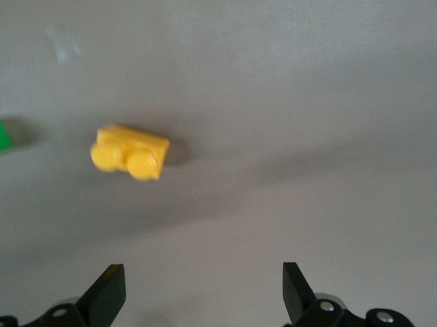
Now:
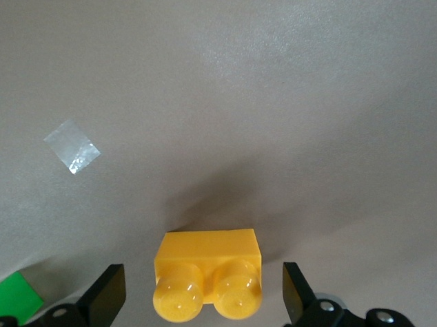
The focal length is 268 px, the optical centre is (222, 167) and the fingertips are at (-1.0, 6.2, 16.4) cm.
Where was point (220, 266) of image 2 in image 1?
[138, 147]
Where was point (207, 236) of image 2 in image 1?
[138, 133]
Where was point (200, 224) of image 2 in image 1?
[136, 125]
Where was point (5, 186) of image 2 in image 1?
[4, 53]
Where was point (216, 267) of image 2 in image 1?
[135, 148]
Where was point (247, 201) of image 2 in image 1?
[172, 123]
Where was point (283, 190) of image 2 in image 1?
[196, 122]
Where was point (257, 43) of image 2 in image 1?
[205, 20]
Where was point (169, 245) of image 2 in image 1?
[110, 128]
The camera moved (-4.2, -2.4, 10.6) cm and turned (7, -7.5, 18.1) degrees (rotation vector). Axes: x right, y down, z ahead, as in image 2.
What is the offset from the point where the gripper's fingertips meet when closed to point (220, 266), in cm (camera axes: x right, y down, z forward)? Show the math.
Same point in image 1: (138, 147)
Lens distortion: small
Without the rotation = (138, 147) rotated by (-7, 7.5, -18.1) degrees = (178, 200)
Parallax in y = 200 - 266 = -66 px
Pixels from centre = 200 - 167 = 33 px
Depth = (focal length * move down - pixels from centre * move ahead) / parallax = (268 * (-2.4) - 33 * 10.6) / (-66) = (-643.2 - 349.8) / (-66) = -993 / (-66) = 15.0 cm
Right of the camera = (x - centre x) * depth / focal length = (220 - 222) * 15.0 / 268 = -0.1 cm
Down from the camera = (y - centre y) * depth / focal length = (266 - 167) * 15.0 / 268 = 5.5 cm
Offset = (right, down, depth) - fingertips = (-0.1, 5.5, 15.0) - (-1.0, 6.2, 16.4) = (0.9, -0.7, -1.4) cm
Would closing now pinch that exact spot? yes
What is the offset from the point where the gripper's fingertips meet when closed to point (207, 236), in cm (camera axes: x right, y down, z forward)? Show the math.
Same point in image 1: (138, 133)
Lens distortion: small
Without the rotation = (138, 133) rotated by (-7, 7.5, -18.1) degrees = (174, 187)
Parallax in y = 187 - 236 = -49 px
Pixels from centre = 187 - 167 = 20 px
Depth = (focal length * move down - pixels from centre * move ahead) / parallax = (268 * (-2.4) - 20 * 10.6) / (-49) = (-643.2 - 212) / (-49) = -855.2 / (-49) = 17.5 cm
Right of the camera = (x - centre x) * depth / focal length = (207 - 222) * 17.5 / 268 = -1.0 cm
Down from the camera = (y - centre y) * depth / focal length = (236 - 167) * 17.5 / 268 = 4.5 cm
Offset = (right, down, depth) - fingertips = (-1.0, 4.5, 17.5) - (-1.0, 6.2, 16.4) = (0.0, -1.7, 1.1) cm
Would closing now pinch that exact spot? maybe
